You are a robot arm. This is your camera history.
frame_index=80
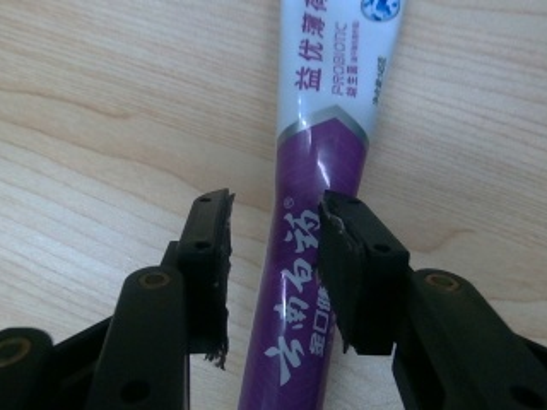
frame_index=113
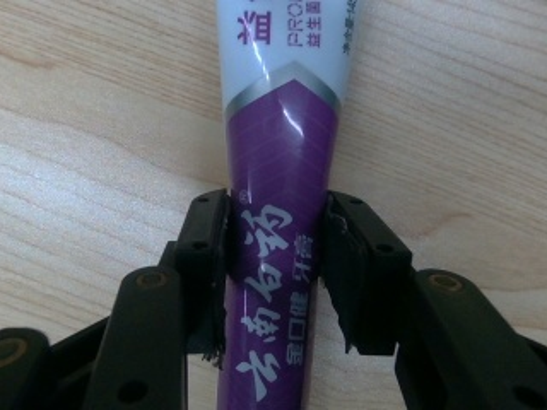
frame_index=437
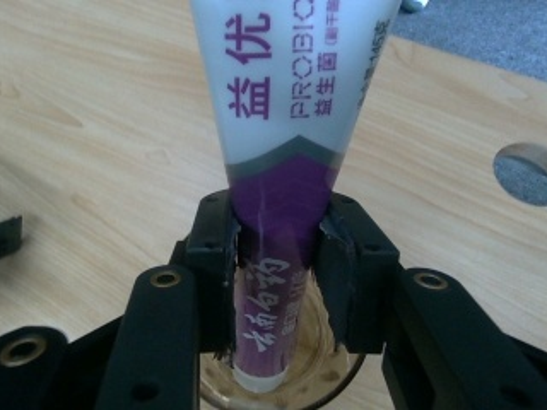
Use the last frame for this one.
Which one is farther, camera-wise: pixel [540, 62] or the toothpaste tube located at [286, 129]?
pixel [540, 62]

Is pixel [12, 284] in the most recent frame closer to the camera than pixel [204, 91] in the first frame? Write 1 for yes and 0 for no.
0

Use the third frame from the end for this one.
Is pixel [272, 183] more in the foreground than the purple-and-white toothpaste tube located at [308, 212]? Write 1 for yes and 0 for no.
0

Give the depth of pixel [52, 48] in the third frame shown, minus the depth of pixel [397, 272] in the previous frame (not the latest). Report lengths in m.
0.251 meters

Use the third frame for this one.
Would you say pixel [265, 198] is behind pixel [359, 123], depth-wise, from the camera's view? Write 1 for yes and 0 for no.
0

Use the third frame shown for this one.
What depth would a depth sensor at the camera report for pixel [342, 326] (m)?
0.082 meters

